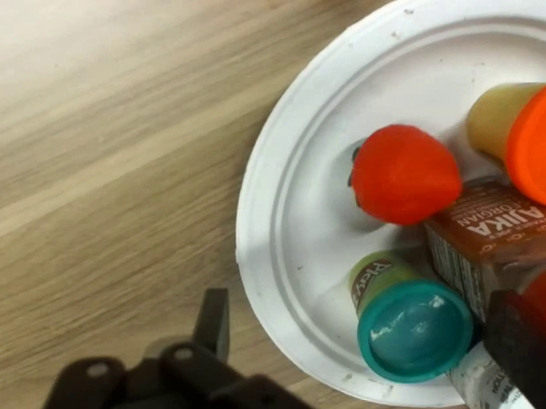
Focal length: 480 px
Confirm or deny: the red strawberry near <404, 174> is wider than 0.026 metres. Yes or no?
yes

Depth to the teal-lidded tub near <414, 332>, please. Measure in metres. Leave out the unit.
0.209

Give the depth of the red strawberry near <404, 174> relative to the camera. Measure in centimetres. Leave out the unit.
18.2

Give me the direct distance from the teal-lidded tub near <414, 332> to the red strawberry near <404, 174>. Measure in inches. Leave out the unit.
2.8

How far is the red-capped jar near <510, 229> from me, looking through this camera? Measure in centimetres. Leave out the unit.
18.7

